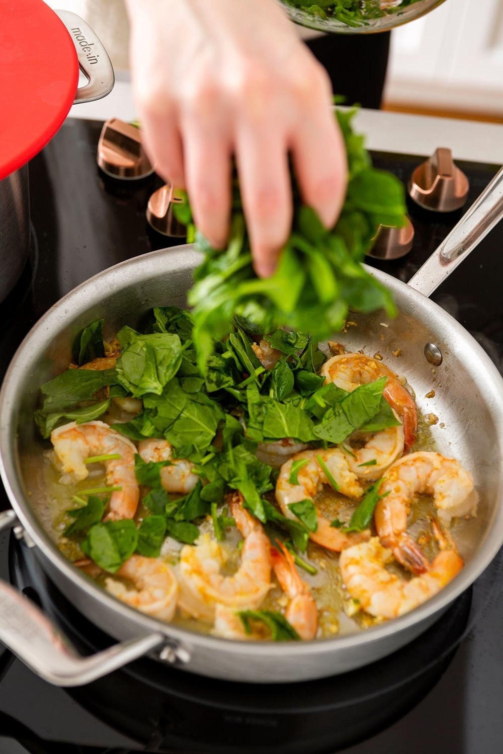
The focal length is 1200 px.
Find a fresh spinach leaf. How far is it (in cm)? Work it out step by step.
Position in the image: (74, 388)
Opposite edges: (44, 401), (114, 371)
Size in pixels = √((114 − 44)² + (401 − 371)²) = 76 px
Actual size ≈ 4.7 cm
Distance = focal length × actual size ÷ size in pixels = 1200 × 4.7 ÷ 76 = 74.2 cm
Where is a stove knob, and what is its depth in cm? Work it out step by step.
Position in the image: (439, 183)
Opposite edges: (435, 151), (445, 211)
Size in pixels = √((445 − 435)² + (211 − 151)²) = 61 px
Actual size ≈ 4.4 cm
Distance = focal length × actual size ÷ size in pixels = 1200 × 4.4 ÷ 61 = 86.6 cm
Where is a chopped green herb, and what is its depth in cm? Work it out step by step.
Position in the image: (366, 509)
Opposite edges: (352, 531), (381, 479)
Size in pixels = √((381 − 352)² + (531 − 479)²) = 60 px
Actual size ≈ 3.5 cm
Distance = focal length × actual size ÷ size in pixels = 1200 × 3.5 ÷ 60 = 70.0 cm
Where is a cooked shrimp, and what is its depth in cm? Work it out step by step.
Position in the image: (210, 563)
Opposite edges: (189, 613), (262, 527)
Size in pixels = √((262 − 189)² + (613 − 527)²) = 113 px
Actual size ≈ 6.1 cm
Distance = focal length × actual size ÷ size in pixels = 1200 × 6.1 ÷ 113 = 64.8 cm
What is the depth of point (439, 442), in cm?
76.7
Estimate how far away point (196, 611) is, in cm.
64.9
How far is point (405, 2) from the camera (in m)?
0.690
